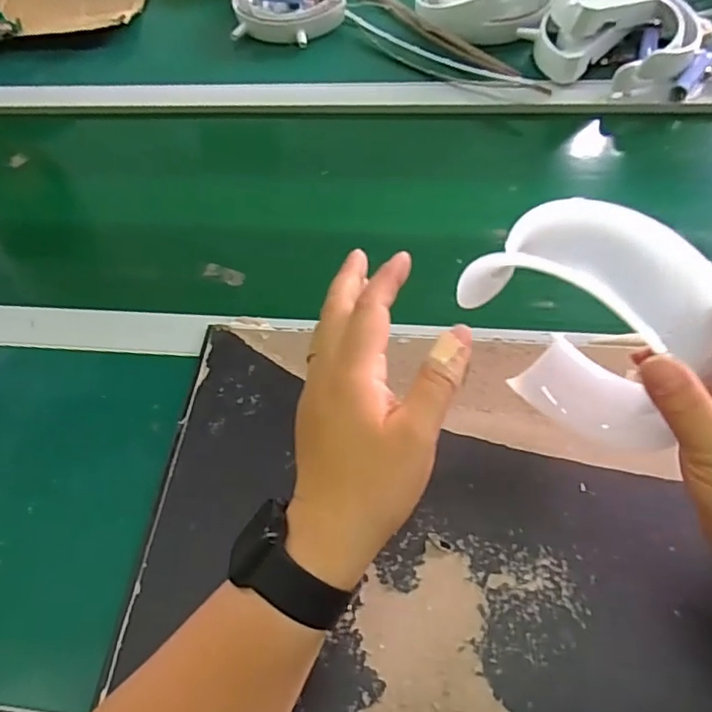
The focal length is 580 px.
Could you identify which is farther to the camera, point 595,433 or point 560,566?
point 595,433

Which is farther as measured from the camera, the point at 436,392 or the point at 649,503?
the point at 649,503

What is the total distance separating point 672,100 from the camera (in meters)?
0.61

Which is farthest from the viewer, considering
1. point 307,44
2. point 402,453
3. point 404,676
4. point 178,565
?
point 307,44

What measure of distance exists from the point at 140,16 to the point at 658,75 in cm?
64.3

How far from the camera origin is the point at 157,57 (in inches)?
28.52

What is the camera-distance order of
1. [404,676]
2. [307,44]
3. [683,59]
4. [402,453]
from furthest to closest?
[307,44] > [683,59] > [404,676] > [402,453]

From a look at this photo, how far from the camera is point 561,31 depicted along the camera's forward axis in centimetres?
62.5

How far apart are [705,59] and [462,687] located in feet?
2.15

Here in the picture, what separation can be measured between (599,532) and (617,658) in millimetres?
70

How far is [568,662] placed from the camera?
32.7 cm

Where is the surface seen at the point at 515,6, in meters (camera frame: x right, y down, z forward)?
(0.183, -0.401, 0.667)

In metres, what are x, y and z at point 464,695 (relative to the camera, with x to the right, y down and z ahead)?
(0.058, 0.184, 0.319)

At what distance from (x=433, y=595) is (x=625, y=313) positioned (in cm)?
19.5

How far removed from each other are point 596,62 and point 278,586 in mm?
649

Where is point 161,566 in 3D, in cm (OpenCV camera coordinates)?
(-12.4, 13.4, 36.5)

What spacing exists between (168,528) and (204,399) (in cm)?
9.7

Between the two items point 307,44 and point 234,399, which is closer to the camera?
point 234,399

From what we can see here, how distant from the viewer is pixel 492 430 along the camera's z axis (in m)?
0.41

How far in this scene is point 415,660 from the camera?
1.081 feet

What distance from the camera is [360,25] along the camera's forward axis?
721 mm

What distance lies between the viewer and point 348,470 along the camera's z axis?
0.27m

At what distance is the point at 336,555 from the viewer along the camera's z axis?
0.27 metres
